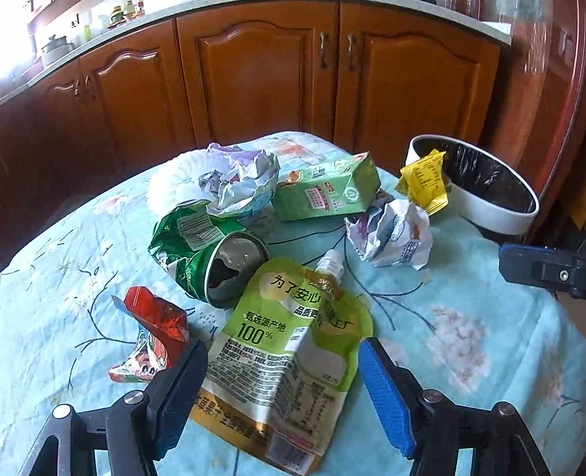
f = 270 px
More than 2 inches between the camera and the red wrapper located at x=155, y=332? yes
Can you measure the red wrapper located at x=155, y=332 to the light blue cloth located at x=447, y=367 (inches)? 7.5
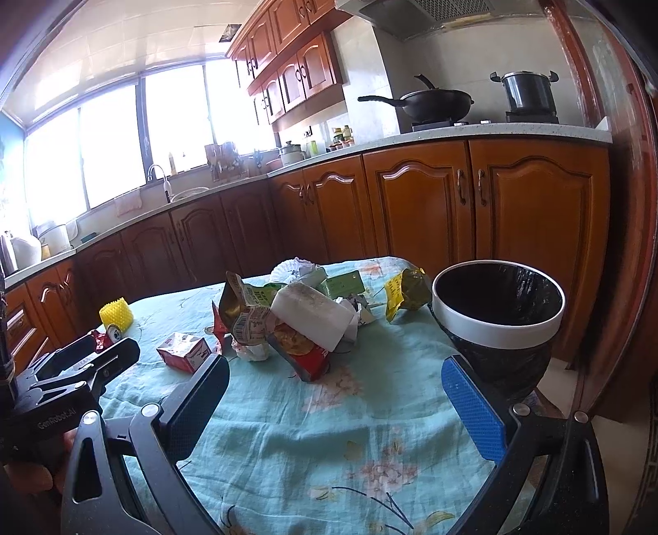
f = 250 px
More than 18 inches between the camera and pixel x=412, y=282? no
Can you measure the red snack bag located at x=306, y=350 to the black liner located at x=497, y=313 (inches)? 13.4
